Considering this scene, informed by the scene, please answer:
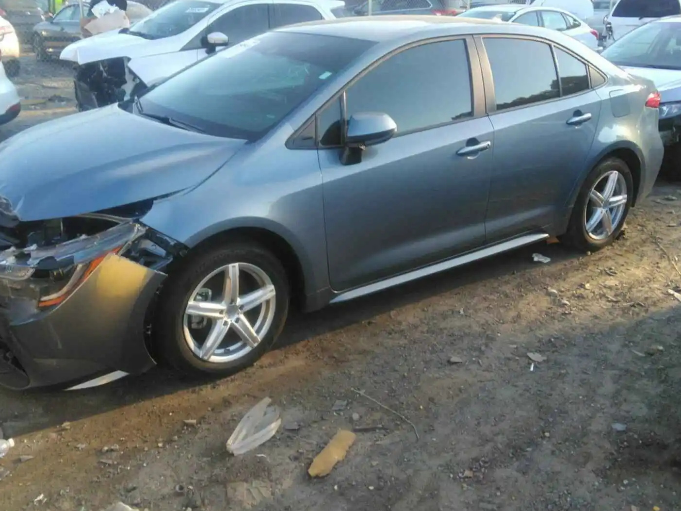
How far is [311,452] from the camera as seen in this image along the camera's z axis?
3.00 m

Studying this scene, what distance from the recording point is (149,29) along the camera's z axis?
29.9 feet

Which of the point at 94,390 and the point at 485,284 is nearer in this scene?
the point at 94,390

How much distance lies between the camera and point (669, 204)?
6467 mm

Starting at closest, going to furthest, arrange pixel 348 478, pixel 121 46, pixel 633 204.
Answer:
pixel 348 478 < pixel 633 204 < pixel 121 46

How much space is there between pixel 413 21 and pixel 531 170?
1.22 m

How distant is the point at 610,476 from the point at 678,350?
1.29m

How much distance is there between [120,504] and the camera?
2.56m

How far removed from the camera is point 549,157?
4463mm

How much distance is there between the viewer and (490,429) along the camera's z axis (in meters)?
3.20

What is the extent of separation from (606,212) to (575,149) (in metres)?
0.74

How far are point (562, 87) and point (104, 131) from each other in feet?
9.84

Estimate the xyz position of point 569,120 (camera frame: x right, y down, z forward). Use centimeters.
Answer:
(151, -90, 454)

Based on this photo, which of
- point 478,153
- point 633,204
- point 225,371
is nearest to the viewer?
point 225,371

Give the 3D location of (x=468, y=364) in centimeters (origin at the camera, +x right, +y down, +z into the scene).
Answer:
(69, 58, 372)

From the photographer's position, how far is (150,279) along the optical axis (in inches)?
117

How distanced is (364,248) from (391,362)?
2.07 feet

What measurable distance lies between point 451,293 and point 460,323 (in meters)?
0.41

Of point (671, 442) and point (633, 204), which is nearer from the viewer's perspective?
point (671, 442)

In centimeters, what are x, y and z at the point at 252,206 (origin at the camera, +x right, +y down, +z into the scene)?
(-42, -23, 320)

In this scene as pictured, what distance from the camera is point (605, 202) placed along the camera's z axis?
200 inches

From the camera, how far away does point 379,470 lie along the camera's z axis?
2.91 metres

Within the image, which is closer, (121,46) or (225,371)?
(225,371)
